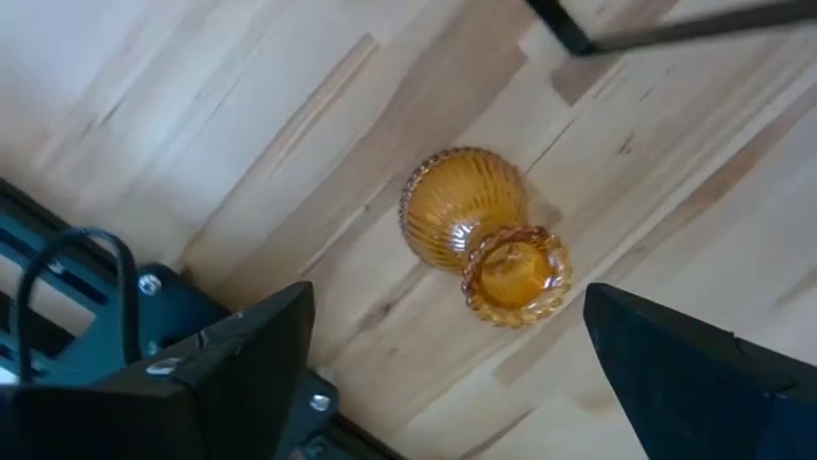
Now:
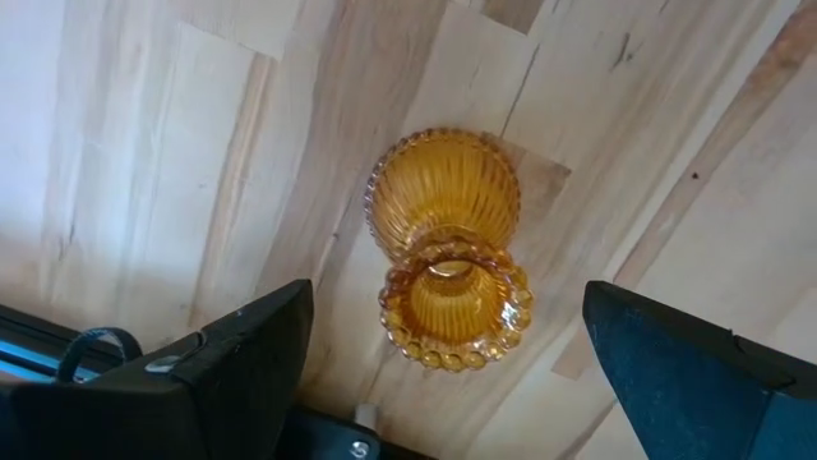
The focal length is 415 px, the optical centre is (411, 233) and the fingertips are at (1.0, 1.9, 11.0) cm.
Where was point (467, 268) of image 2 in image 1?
[522, 253]
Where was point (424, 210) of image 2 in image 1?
[467, 207]
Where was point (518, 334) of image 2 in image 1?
[562, 295]
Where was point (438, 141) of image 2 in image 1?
[482, 158]
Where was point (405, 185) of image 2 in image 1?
[449, 184]
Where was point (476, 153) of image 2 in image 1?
[512, 180]
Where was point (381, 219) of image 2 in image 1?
[417, 205]
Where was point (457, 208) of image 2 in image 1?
[496, 212]
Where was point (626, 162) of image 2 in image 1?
[601, 224]
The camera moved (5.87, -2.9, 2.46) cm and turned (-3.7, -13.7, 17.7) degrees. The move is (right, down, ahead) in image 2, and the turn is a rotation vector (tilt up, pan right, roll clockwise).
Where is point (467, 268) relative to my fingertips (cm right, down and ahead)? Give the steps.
Match in image 1: (522, 253)
Lens distortion: small
Corrected for the turn = (522, 253) rotated by (3.7, 13.7, -17.7) degrees = (633, 173)
Disparity in x = 633 - 467 = 166 px
Pixels from centre = 633 - 411 = 222 px
Depth = (focal length * move right - pixels from centre * move ahead) / disparity = (415 * 5.87 - 222 * 2.46) / 166 = (2436.05 - 546.12) / 166 = 1889.93 / 166 = 11.4 cm
Right of the camera = (x - centre x) * depth / focal length = (467 - 411) * 11.4 / 415 = 1.5 cm
Down from the camera = (y - centre y) * depth / focal length = (268 - 233) * 11.4 / 415 = 1.0 cm
From the fingertips = (right, down, depth) - fingertips = (1.5, 1.0, 11.4) - (1.0, 1.9, 11.0) = (0.5, -0.9, 0.4) cm
Between the fingers? maybe
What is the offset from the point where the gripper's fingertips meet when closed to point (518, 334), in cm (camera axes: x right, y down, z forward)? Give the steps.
Match in image 1: (562, 295)
Lens distortion: small
Corrected for the turn = (562, 295) rotated by (3.7, 13.7, -17.7) degrees = (695, 203)
Disparity in x = 695 - 518 = 177 px
Pixels from centre = 695 - 411 = 284 px
Depth = (focal length * move right - pixels from centre * move ahead) / disparity = (415 * 5.87 - 284 * 2.46) / 177 = (2436.05 - 698.64) / 177 = 1737.41 / 177 = 9.8 cm
Right of the camera = (x - centre x) * depth / focal length = (518 - 411) * 9.8 / 415 = 2.5 cm
Down from the camera = (y - centre y) * depth / focal length = (334 - 233) * 9.8 / 415 = 2.4 cm
From the fingertips = (right, down, depth) - fingertips = (2.5, 2.4, 9.8) - (1.0, 1.9, 11.0) = (1.5, 0.5, -1.2) cm
Between the fingers? yes
